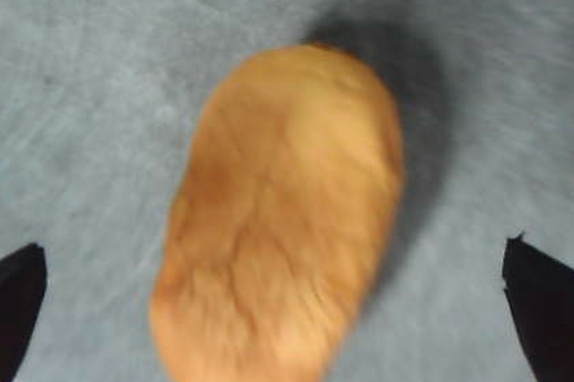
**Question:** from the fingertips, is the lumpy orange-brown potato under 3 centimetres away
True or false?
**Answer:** true

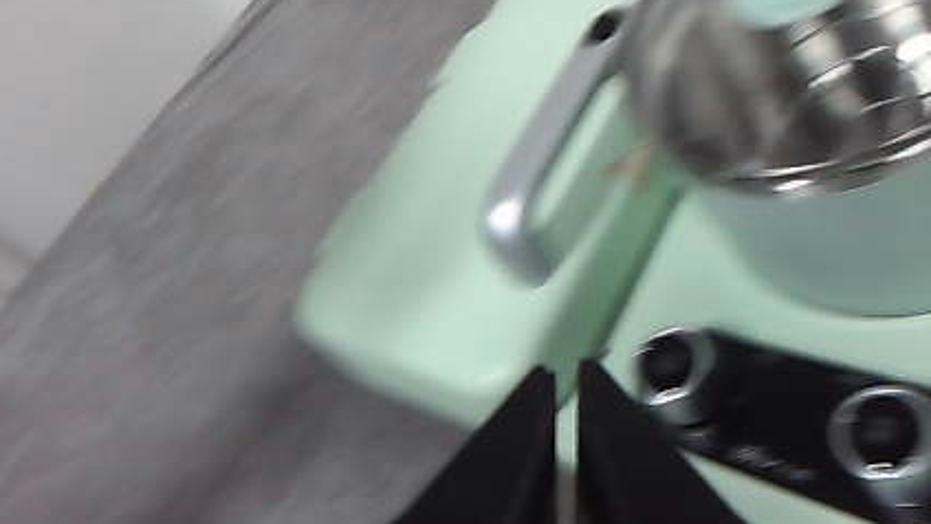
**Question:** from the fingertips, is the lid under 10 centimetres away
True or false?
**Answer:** false

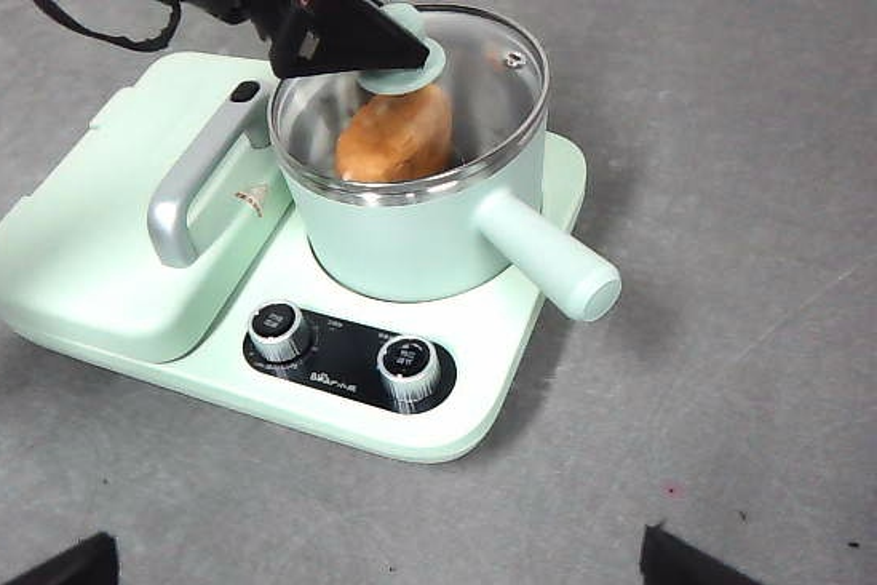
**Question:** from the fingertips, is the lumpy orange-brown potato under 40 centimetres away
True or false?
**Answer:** true

